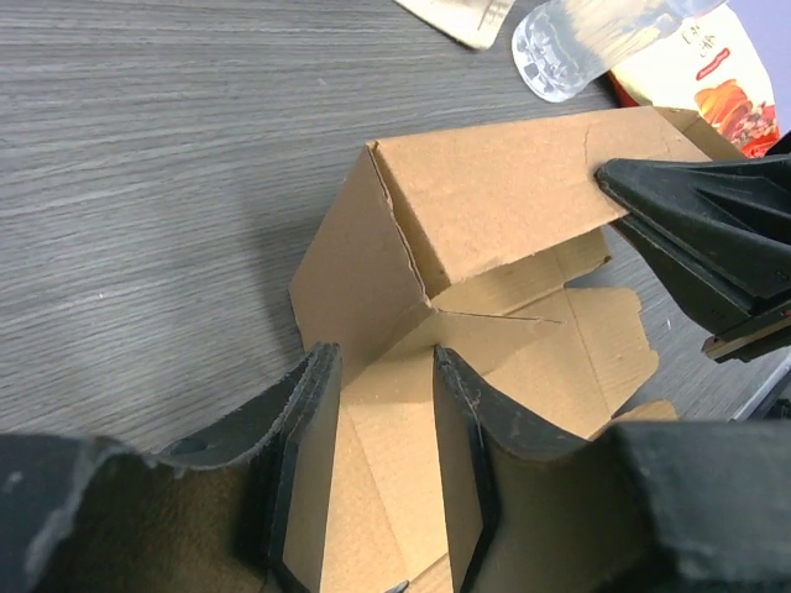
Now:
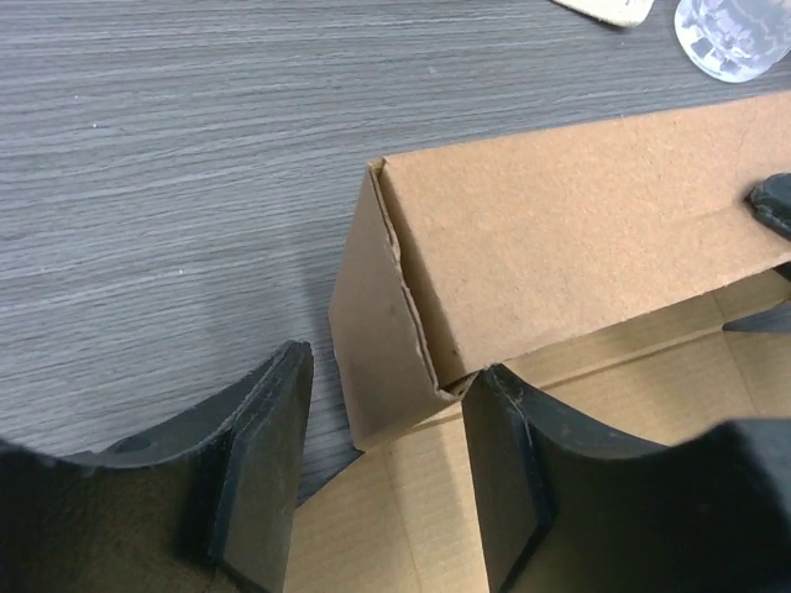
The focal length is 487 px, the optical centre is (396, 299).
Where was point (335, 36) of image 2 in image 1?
[227, 41]
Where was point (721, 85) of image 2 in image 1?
[545, 104]
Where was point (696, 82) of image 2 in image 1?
[528, 100]
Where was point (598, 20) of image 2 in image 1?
[456, 40]
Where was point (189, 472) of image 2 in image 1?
on the gripper
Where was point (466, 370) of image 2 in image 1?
moved
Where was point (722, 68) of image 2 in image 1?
[545, 90]
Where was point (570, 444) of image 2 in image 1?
on the gripper
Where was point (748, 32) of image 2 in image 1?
[564, 67]
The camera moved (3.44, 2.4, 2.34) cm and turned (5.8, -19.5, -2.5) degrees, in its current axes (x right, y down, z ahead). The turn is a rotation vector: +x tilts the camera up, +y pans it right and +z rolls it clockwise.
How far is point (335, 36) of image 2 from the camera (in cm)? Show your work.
Match in image 1: (227, 41)
Lens distortion: small
Without the rotation = (227, 41) rotated by (-5.8, 19.5, 2.5) degrees = (412, 109)
Shift in x = 412 − 335 = 77 px
Pixels from centre = 412 − 396 = 16 px
Depth = (focal length × move right − pixels from centre × move ahead) / shift = (487 × 3.44 − 16 × 2.34) / 77 = (1675.28 − 37.44) / 77 = 1637.84 / 77 = 21.3 cm
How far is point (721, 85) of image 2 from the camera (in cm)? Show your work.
Match in image 1: (545, 104)
Lens distortion: small
Without the rotation = (545, 104) rotated by (-5.8, 19.5, 2.5) degrees = (755, 141)
Shift in y = 141 − 85 = 56 px
Pixels from centre = 141 − 299 = -158 px
Depth = (focal length × move down − pixels from centre × move ahead) / shift = (487 × 2.4 − (-158) × 2.34) / 56 = (1168.8 − (-369.72)) / 56 = 1538.52 / 56 = 27.5 cm
